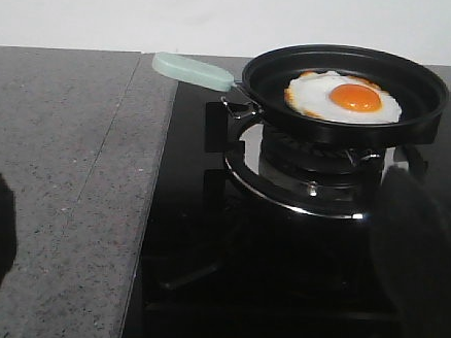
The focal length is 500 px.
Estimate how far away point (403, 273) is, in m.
0.10
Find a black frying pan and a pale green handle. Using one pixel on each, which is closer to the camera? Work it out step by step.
Black frying pan: at (345, 94), depth ≈ 42.5 cm
Pale green handle: at (188, 70), depth ≈ 37.2 cm
Comparison: 37.2 < 42.5
Closer to the camera: pale green handle
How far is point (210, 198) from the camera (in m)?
0.42
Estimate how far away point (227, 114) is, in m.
0.43
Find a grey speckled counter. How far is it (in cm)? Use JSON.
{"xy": [3, 145], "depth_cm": 48.8}
